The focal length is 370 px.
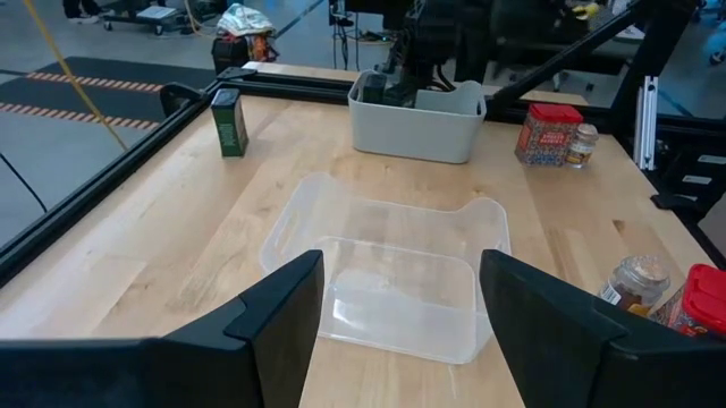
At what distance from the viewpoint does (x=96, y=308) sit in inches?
12.96

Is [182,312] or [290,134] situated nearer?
[182,312]

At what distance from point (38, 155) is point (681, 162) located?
8.943 ft

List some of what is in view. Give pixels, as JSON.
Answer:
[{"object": "clear tray", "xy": [386, 272]}]

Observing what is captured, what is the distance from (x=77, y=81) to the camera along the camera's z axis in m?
2.782

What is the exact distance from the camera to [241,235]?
0.412m

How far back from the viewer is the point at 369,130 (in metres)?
0.531

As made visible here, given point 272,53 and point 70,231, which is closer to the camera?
point 70,231

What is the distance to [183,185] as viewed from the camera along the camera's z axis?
1.558 ft

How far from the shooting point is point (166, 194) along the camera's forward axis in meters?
0.460

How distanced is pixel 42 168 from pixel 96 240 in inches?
82.25

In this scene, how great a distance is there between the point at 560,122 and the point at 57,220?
0.631m

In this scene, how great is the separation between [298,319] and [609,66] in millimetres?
1014

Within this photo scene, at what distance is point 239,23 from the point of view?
2561mm

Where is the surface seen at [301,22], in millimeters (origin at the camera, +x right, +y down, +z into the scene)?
(-701, -2010, 3961)

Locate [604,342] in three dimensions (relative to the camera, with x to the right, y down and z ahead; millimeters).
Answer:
(37, 21, 57)

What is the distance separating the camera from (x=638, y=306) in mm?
330

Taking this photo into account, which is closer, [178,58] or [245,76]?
[245,76]
